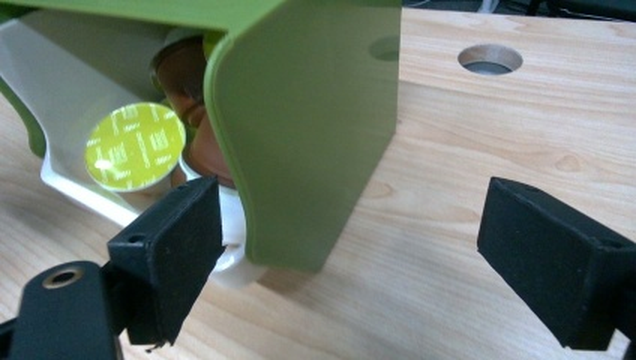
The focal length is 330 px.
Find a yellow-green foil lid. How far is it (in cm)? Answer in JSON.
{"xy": [135, 143], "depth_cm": 16.6}
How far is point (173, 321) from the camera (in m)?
0.068
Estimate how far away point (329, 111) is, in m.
0.128
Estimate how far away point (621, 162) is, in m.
0.188
